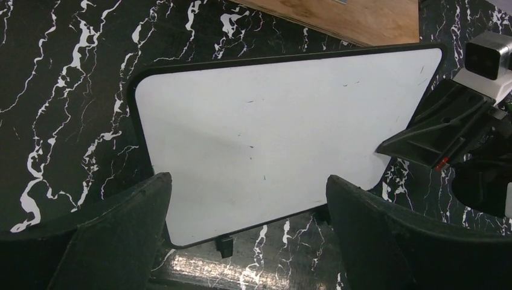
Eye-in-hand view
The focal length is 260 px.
> Given the gripper's current pointing direction, how far ahead of the fingertips is the whiteboard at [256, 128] (centimetres)? No need to be exact. Just the number.
7
> Gripper pointing at the whiteboard with under 2 centimetres of offset from its axis?
no
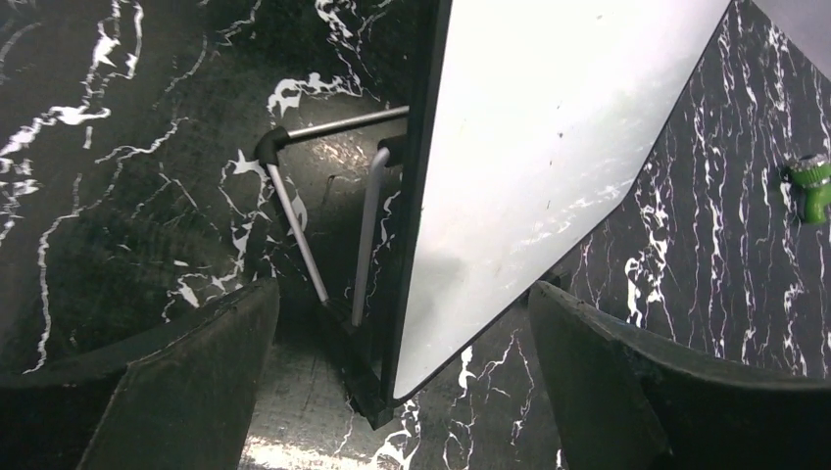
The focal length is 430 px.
> Given the gripper's current pointing direction, how far ahead of the fingertips is the slim rod at [272, 166] (centimetres)? No need to be exact. Just the number.
10
> Gripper pointing at the whiteboard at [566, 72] with under 4.8 centimetres of offset from its axis?
no
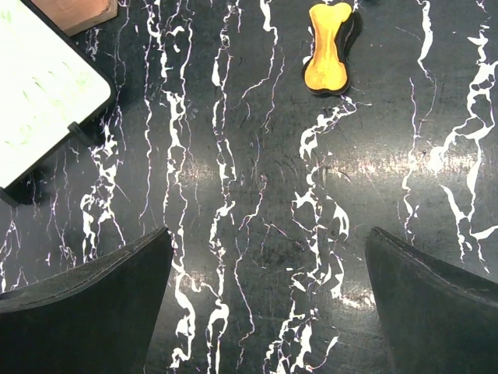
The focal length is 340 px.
> Given the gripper's current pointing direction, how far ahead of the fingertips is the whiteboard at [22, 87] (centimetres)? No need to be exact. Just the number.
24
